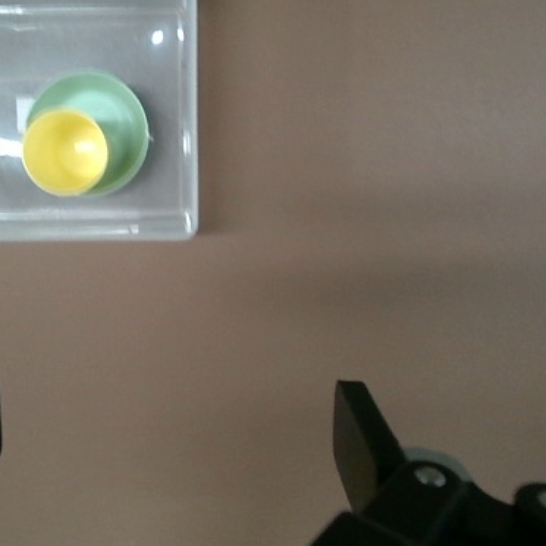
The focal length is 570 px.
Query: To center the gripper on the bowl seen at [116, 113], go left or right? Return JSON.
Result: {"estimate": "left"}
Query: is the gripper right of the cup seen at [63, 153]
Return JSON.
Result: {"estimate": true}
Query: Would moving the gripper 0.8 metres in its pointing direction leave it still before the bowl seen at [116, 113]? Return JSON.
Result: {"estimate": false}
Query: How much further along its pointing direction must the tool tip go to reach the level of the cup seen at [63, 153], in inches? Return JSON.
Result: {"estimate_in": 14.1}
